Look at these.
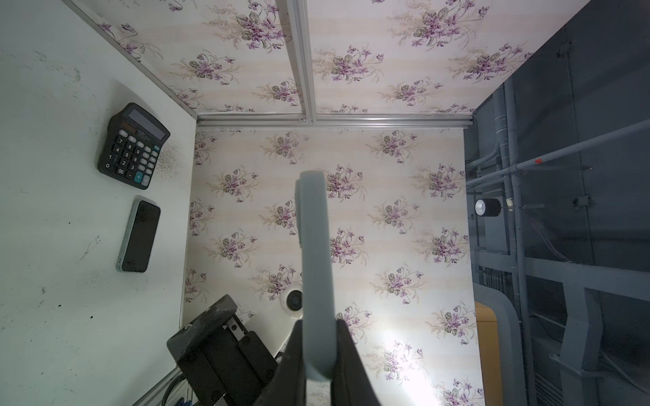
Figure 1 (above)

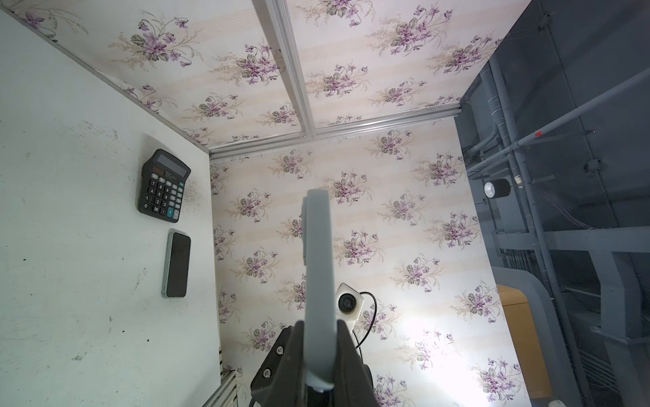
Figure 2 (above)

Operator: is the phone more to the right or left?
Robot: left
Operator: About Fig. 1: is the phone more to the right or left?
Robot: left
